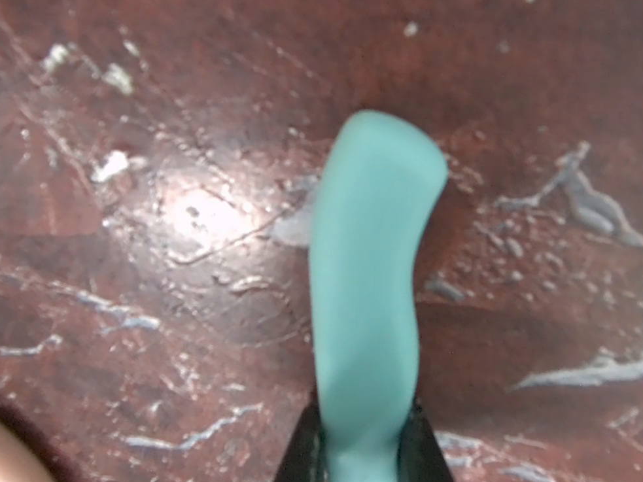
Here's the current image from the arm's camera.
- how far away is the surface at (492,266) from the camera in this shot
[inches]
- 3.1 inches.
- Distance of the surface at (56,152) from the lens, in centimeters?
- I'd say 7.9 centimeters.
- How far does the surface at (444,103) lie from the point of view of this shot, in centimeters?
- About 6.5 centimeters from the camera.
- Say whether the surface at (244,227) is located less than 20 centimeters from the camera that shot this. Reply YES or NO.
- YES
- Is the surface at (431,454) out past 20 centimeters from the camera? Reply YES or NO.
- NO
